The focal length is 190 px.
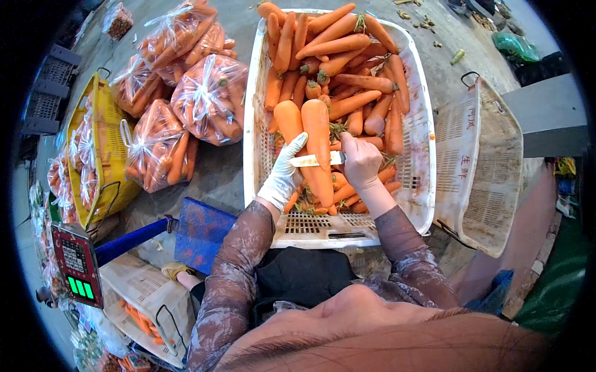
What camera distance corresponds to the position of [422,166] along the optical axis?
0.45 m

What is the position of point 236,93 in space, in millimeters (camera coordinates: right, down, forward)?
(-213, -312, 521)

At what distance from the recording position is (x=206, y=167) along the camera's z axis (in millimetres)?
726

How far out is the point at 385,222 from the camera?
37.1cm

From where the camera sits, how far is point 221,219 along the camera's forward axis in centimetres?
66.9

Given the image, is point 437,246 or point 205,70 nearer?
point 205,70

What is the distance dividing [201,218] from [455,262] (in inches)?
52.22

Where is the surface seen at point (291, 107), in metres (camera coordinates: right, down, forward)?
(-0.026, -0.169, 0.355)

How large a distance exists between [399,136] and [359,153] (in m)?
0.30

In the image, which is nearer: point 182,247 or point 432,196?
point 432,196

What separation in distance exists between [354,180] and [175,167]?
57.2 cm

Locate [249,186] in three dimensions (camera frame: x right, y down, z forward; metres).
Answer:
(-0.115, -0.011, 0.394)

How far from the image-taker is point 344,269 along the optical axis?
1.271 ft

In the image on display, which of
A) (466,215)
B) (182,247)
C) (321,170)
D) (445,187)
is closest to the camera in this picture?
(321,170)

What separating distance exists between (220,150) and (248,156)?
41.1 cm

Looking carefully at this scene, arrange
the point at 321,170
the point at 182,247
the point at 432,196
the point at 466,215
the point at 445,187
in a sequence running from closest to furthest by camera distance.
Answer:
the point at 321,170, the point at 432,196, the point at 445,187, the point at 182,247, the point at 466,215

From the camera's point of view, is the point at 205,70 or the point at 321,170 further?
the point at 205,70

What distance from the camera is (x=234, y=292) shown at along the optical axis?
0.866ft

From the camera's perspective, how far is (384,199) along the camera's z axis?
14.64 inches

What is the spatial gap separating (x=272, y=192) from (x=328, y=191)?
0.346 ft

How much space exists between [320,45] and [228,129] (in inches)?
14.79

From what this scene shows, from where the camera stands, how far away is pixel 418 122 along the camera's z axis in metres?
0.45

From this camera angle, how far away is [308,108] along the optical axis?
332 millimetres
